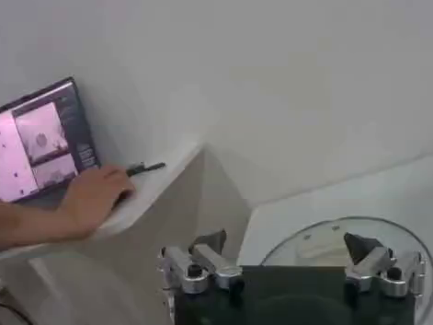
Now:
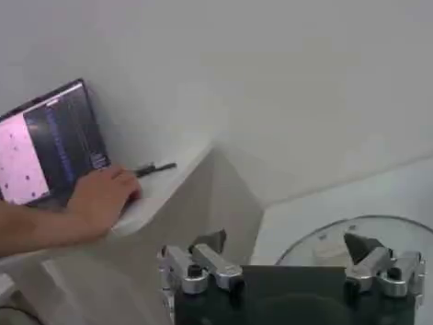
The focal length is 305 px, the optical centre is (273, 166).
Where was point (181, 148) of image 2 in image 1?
[170, 147]
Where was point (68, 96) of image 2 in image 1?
[58, 94]
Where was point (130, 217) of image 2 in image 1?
[118, 217]
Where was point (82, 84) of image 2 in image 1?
[72, 82]
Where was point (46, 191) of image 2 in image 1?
[34, 188]
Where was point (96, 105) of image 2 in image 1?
[86, 104]
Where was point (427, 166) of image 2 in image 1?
[410, 169]
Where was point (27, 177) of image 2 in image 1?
[15, 174]
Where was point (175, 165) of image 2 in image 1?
[164, 165]
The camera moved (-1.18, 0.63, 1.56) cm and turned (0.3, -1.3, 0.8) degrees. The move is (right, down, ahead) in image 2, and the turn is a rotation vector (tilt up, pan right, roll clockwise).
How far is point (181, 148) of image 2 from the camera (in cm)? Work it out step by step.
Match in image 1: (170, 147)
Lens distortion: small
With the camera's turn undone = (170, 147) rotated by (-0.3, 1.3, -0.8) degrees = (177, 150)
Parallax in x = 177 - 181 = -4 px, too small to triangulate
Estimated depth ≈ 75.1 cm
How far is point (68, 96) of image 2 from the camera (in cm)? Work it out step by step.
Match in image 1: (58, 94)
Lens distortion: small
With the camera's turn undone = (58, 94) rotated by (-0.3, 1.3, -0.8) degrees = (67, 100)
Parallax in y = 100 - 96 = 4 px, too small to triangulate
Estimated depth ≈ 71.8 cm
